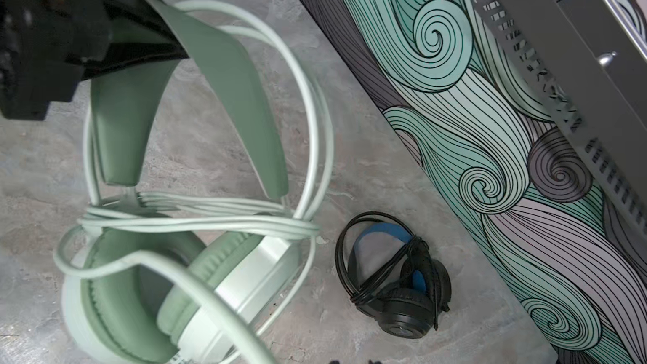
1. If depth keying removed only the more distant of the black headphones at (406, 305) and the mint-green headset at (133, 319), would the mint-green headset at (133, 319) disappear from the picture?
No
2. A tight bounding box around the black headphones at (406, 305) must grow to also include the mint-green headset at (133, 319). Which side edge has to be pushed outward, the left or right one?
Left
3. A vertical line starts at the photo's centre and slides sideways. To reach a side edge without ever crossing the mint-green headset at (133, 319), which way should it slide, left or right?
Right
